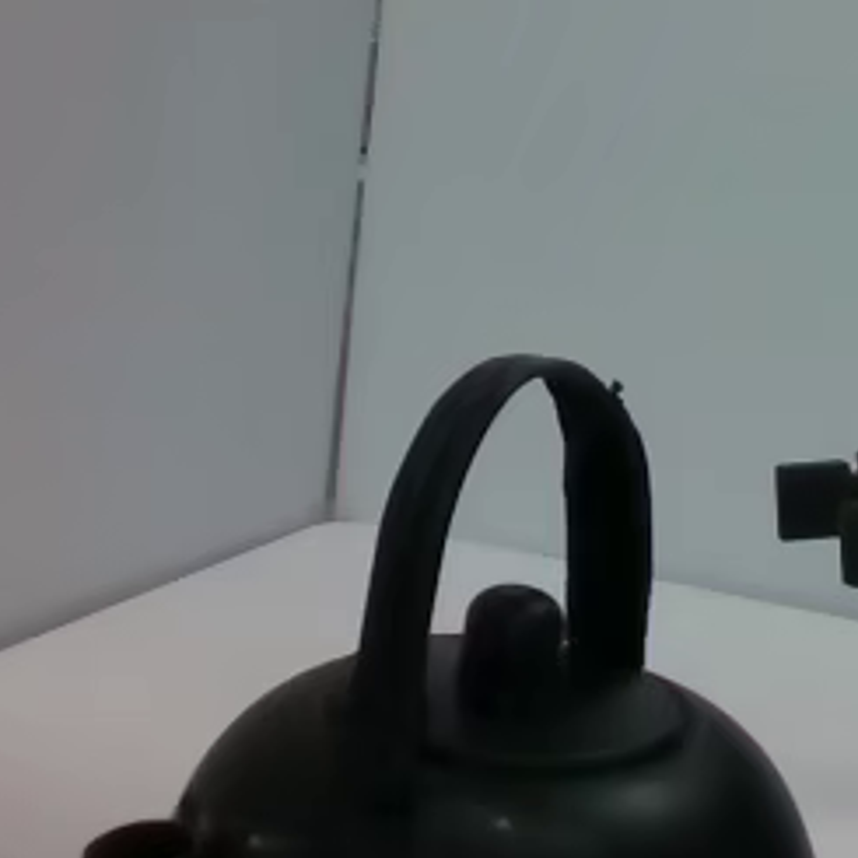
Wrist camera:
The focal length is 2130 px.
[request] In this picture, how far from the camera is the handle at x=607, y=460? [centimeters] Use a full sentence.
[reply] Seen from the camera, the handle at x=607, y=460 lies at a depth of 45.2cm.
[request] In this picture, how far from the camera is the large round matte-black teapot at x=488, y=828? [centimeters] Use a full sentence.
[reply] Seen from the camera, the large round matte-black teapot at x=488, y=828 lies at a depth of 38.3cm.
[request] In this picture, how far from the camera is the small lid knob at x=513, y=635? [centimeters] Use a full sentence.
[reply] Seen from the camera, the small lid knob at x=513, y=635 lies at a depth of 41.6cm.
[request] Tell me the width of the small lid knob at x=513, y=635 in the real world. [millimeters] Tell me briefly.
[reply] The small lid knob at x=513, y=635 is approximately 20mm in width.
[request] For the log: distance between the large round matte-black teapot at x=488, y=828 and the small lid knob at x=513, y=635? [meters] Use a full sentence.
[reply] The distance from the large round matte-black teapot at x=488, y=828 to the small lid knob at x=513, y=635 is 0.043m.
